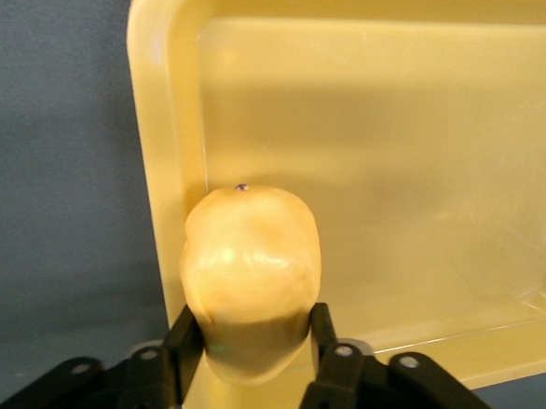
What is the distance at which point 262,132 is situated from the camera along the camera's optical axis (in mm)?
180

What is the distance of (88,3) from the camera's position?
148mm

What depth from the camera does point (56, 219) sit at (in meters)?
0.180

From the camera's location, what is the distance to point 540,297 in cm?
28.7

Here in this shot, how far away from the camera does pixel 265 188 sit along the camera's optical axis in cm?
14.6

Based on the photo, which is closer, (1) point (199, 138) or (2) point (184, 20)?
(2) point (184, 20)

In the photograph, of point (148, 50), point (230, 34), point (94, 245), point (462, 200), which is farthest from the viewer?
point (462, 200)

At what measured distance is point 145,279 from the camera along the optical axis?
0.672ft

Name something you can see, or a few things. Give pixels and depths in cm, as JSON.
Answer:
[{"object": "potato", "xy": [251, 276], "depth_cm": 13.0}]

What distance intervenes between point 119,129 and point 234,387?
0.571 feet

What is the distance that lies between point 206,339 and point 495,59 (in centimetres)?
20.5

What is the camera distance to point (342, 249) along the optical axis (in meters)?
0.221

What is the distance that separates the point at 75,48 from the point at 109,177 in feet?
0.192

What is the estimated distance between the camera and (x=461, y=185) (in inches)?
8.77

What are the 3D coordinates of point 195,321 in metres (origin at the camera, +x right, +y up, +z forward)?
(-0.031, -0.047, 0.146)

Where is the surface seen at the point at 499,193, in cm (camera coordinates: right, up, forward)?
(14.9, 0.7, 23.3)

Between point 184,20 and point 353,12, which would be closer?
point 184,20

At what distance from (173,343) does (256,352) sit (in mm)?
33
